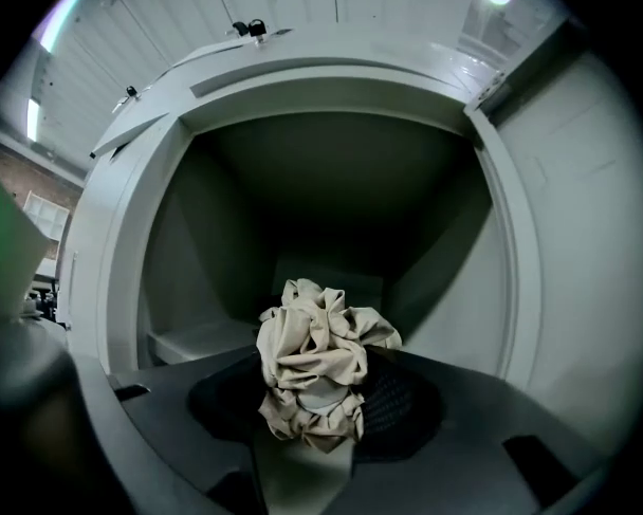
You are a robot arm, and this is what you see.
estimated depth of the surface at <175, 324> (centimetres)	14
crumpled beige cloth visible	Yes
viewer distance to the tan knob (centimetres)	No tan knob in this image
